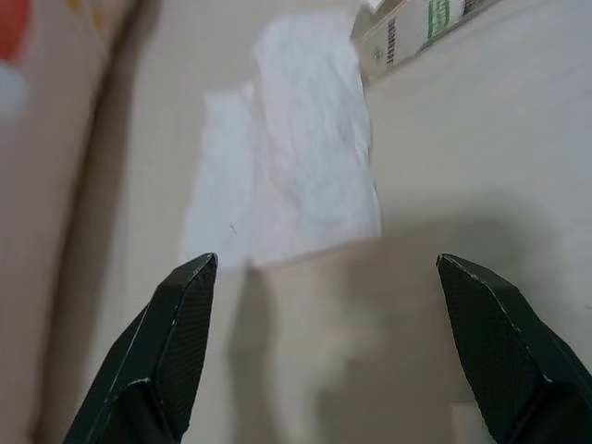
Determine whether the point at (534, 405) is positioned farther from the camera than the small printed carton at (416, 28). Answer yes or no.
no
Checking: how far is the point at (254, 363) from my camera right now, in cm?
12.5
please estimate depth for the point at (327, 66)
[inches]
6.2
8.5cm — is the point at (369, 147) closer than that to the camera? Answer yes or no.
no
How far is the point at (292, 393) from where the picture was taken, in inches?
4.6
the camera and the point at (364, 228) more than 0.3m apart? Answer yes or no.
no
